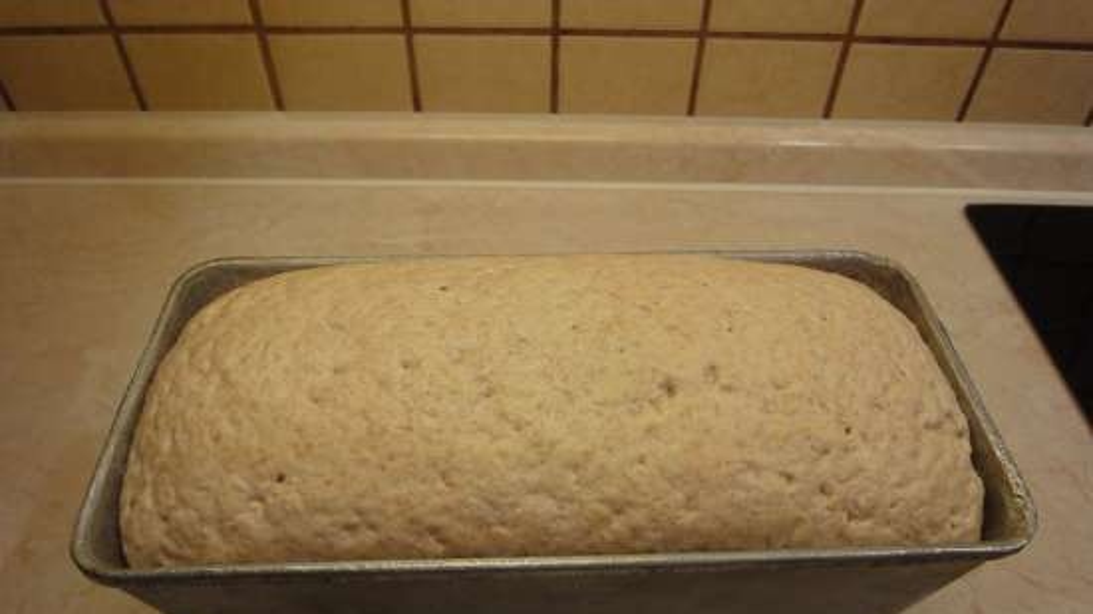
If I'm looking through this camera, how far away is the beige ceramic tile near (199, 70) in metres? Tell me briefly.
0.702 metres, roughly.

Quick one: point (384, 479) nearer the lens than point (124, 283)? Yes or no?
Yes

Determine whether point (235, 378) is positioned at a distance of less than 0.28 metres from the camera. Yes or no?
No

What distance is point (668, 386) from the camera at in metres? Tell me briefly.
Estimated at 0.494 metres.

